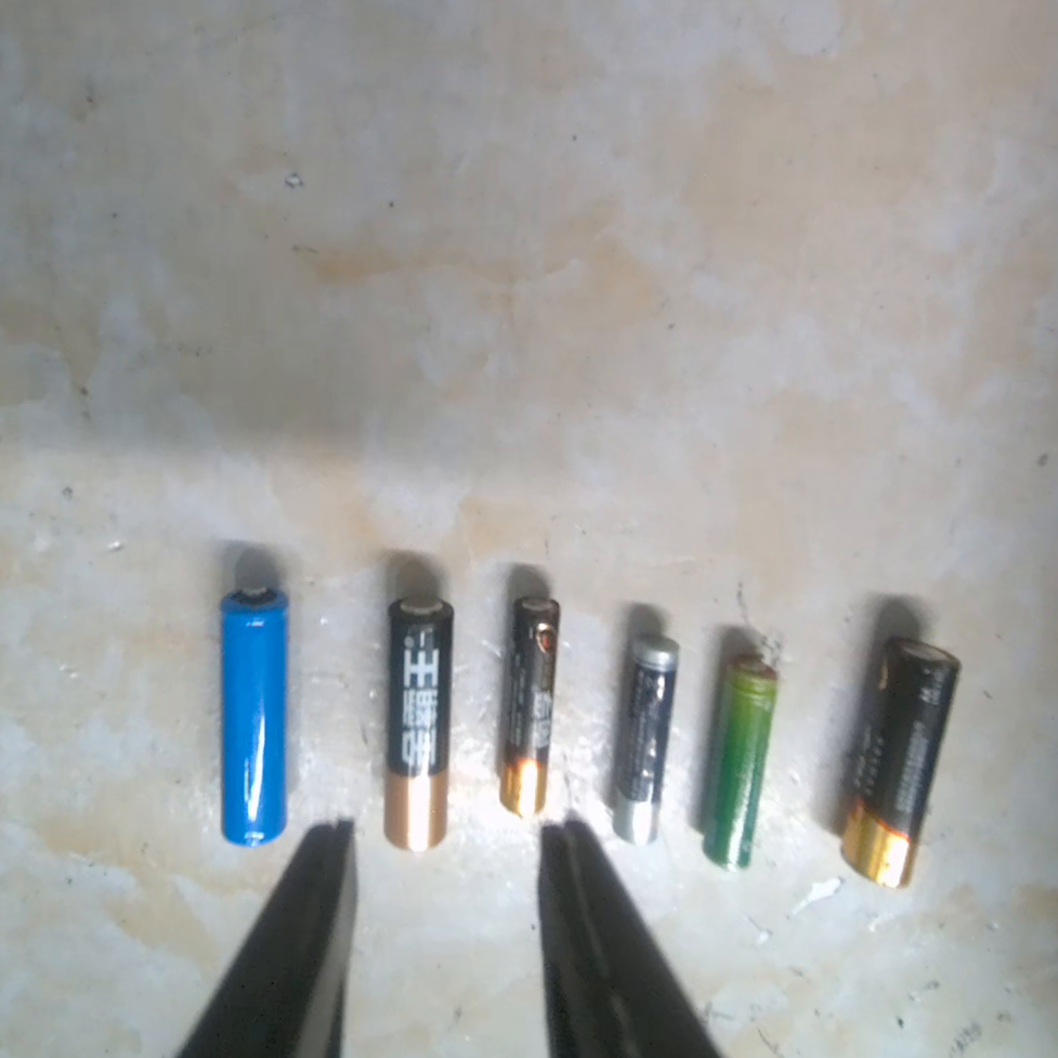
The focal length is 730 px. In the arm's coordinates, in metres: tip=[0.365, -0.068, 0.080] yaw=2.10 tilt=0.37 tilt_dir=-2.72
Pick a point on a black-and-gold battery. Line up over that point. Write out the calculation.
Black-and-gold battery: at (531, 656)
Going straight down, the gripper lands at: (457, 679)
Error right in the picture ≈ 0.015 m
Error up in the picture ≈ 0.003 m
Picture right, in the arm's axes = (cos(yaw), sin(yaw)) = (cos(2.10), sin(2.10)) = (-0.505, 0.863)
Picture up, in the arm's axes = (-sin(yaw), cos(yaw)) = (-0.863, -0.505)
Move = error right × picture right + error up × picture up = 0.015 × (-0.505, 0.863) + 0.003 × (-0.863, -0.505) = (-0.010, 0.011) m
Target = tip + move = (0.365, -0.068) + (-0.010, 0.011) = (0.355, -0.057) m
Distance to move = √((-0.010)² + 0.011²) = 0.015 m
Lined up before moving (within 0.02 m)? 0.015 < 0.02, so yes
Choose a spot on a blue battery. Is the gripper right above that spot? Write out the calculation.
Blue battery: at (257, 612)
Going straight down, the gripper lands at: (457, 679)
Error right in the picture ≈ -0.039 m
Error up in the picture ≈ 0.014 m
Picture right, in the arm's axes = (cos(yaw), sin(yaw)) = (cos(2.10), sin(2.10)) = (-0.505, 0.863)
Picture up, in the arm's axes = (-sin(yaw), cos(yaw)) = (-0.863, -0.505)
Move = error right × picture right + error up × picture up = -0.039 × (-0.505, 0.863) + 0.014 × (-0.863, -0.505) = (0.008, -0.041) m
Target = tip + move = (0.365, -0.068) + (0.008, -0.041) = (0.373, -0.109) m
Distance to move = √(0.008² + (-0.041)²) = 0.042 m
Lined up (within 0.02 m)? 0.042 ≥ 0.02, so no
